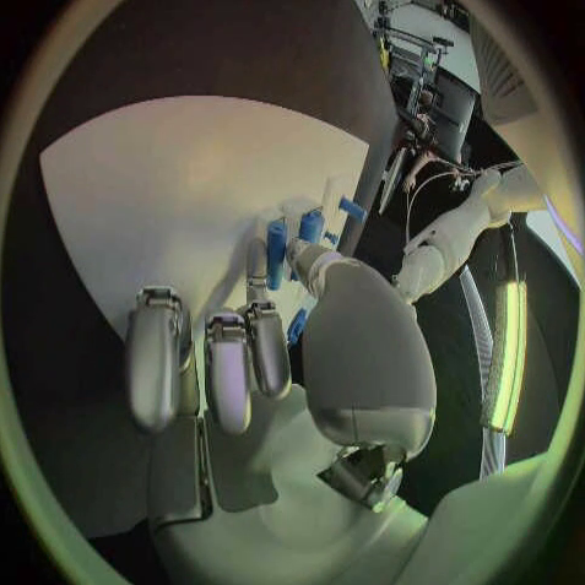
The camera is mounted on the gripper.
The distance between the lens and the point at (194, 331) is 11.6 cm.
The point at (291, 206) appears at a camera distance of 13.7 cm.
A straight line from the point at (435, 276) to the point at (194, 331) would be 42.7 cm long.
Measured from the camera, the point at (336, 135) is 15.1 cm away.
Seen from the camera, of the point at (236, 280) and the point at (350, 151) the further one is the point at (350, 151).
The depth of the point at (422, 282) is 29.4 cm.
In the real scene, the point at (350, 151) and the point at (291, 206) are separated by 14.4 cm, point to point.
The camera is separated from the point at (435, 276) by 28.1 cm.
